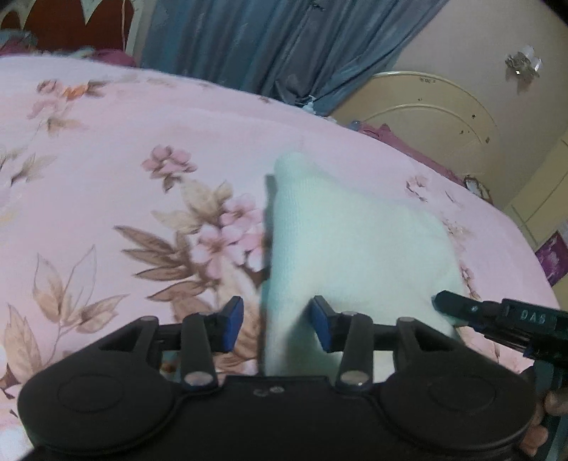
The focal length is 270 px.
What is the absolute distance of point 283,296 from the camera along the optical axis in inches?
6.31

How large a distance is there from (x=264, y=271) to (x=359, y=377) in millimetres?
134

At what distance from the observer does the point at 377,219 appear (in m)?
0.227

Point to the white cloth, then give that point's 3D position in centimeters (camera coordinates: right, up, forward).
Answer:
(355, 255), at (5.9, -1.2, 19.6)

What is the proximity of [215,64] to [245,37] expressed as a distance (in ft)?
0.729

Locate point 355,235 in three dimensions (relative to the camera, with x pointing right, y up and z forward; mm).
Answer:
(63, 4, 208)

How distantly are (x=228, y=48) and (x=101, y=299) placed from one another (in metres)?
1.435

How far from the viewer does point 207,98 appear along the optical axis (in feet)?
1.081

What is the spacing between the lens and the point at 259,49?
109.7 cm

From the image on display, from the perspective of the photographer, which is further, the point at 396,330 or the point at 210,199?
the point at 210,199

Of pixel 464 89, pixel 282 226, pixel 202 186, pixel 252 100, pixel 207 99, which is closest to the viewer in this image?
pixel 282 226

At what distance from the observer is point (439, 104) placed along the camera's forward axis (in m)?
1.292

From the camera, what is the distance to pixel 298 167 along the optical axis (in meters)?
0.241

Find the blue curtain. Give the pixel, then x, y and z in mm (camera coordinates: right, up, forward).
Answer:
(266, 39), at (-58, 1021, 1054)

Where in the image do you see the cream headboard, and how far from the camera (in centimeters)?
(426,106), 131.8 centimeters

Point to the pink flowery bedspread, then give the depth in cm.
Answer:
[124, 149], 21.5 cm

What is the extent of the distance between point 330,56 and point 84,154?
140.4 cm

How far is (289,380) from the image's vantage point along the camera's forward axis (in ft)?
0.206

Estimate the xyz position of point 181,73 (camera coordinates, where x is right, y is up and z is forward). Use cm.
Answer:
(-53.1, 92.0, 116.7)

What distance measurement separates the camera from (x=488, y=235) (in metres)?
0.453

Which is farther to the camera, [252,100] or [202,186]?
[252,100]
